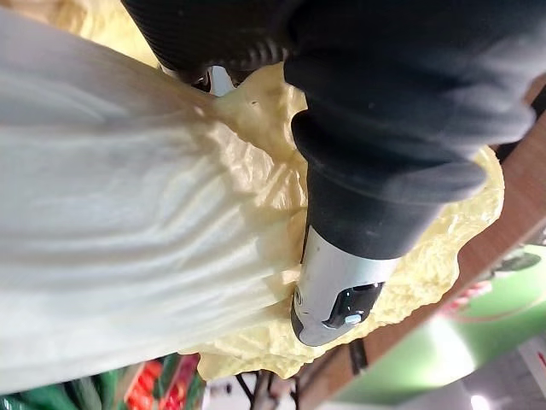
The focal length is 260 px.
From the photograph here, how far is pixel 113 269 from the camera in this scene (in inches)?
4.06

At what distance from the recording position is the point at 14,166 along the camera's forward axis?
0.304ft

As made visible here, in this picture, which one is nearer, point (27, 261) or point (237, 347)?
point (27, 261)

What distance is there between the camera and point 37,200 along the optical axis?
9.7 cm

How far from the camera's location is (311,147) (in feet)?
0.222

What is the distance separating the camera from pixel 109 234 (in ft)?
0.345

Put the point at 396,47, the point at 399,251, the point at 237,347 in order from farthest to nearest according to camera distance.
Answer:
the point at 237,347, the point at 399,251, the point at 396,47

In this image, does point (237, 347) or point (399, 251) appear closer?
point (399, 251)

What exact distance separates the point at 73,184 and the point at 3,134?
0.086ft

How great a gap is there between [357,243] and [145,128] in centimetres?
9.3

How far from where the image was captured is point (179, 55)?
0.093 metres

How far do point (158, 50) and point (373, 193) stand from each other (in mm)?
90

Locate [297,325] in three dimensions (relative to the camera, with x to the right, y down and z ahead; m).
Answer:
(0.007, 0.045, 0.104)

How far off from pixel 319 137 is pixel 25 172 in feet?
0.352

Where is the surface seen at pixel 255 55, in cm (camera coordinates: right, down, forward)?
(-0.8, -5.0, 8.3)

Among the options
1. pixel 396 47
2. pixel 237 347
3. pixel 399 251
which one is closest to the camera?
pixel 396 47

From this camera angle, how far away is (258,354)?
0.135m

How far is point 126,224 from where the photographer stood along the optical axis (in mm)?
106

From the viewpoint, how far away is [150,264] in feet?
0.348

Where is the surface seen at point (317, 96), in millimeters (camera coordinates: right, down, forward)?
(9, -27, 61)

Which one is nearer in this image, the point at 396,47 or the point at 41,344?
the point at 396,47

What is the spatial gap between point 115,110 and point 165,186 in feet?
0.115

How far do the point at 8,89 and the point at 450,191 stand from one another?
0.144m
